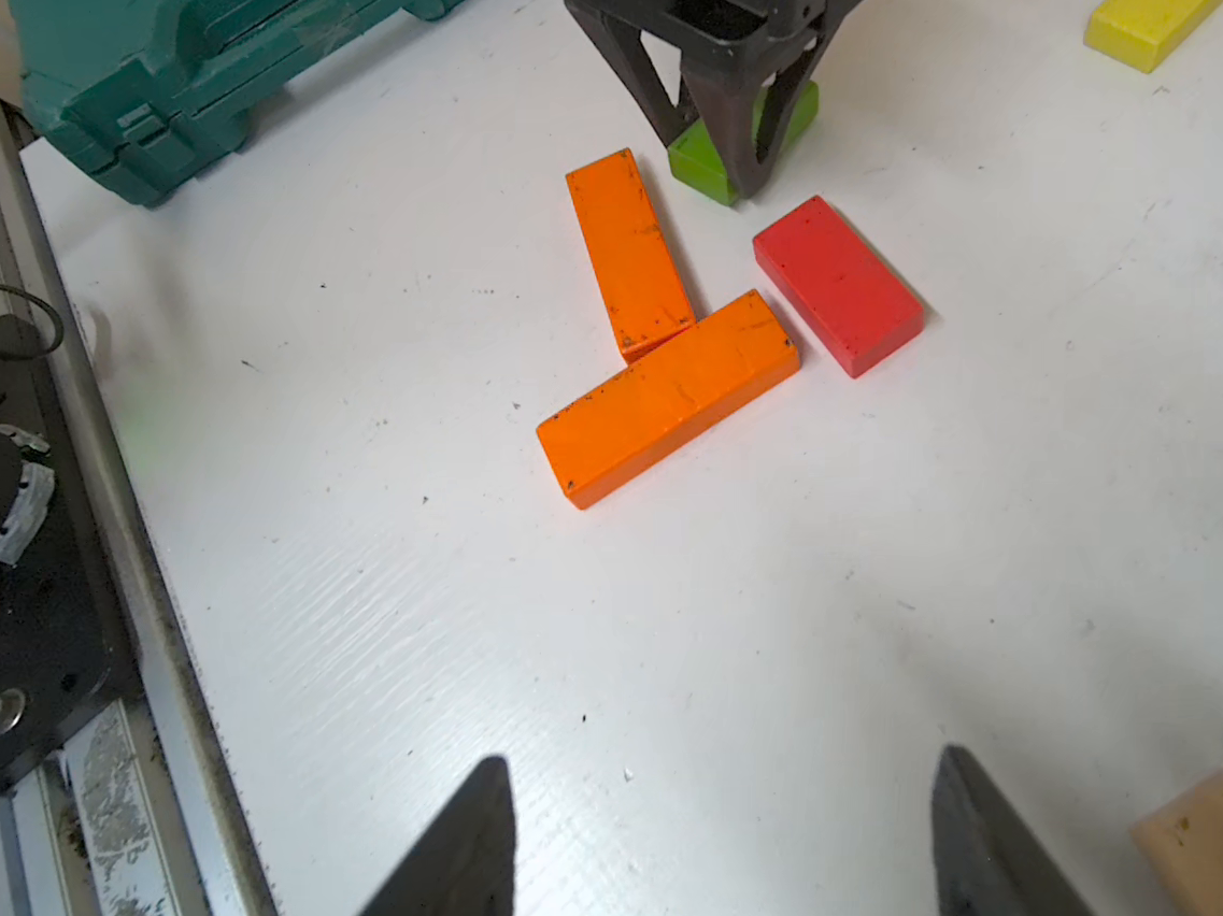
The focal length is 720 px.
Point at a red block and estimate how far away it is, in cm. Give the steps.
Position in the image: (820, 262)
Edge pixels: (783, 218), (894, 351)
Size in pixels = sqrt((894 - 783)^2 + (351 - 218)^2) = 173 px
True size ≈ 6.2 cm
Depth = focal length * true size / size in pixels = 720 * 6.2 / 173 = 25.8 cm
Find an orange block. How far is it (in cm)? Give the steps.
Position in the image: (698, 380)
Edge pixels: (554, 472), (779, 325)
Size in pixels = sqrt((779 - 554)^2 + (472 - 325)^2) = 269 px
True size ≈ 8.8 cm
Depth = focal length * true size / size in pixels = 720 * 8.8 / 269 = 23.6 cm
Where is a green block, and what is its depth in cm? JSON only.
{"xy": [683, 146], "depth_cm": 28.3}
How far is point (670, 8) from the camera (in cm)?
20.7
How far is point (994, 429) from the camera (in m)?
0.23
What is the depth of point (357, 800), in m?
0.22
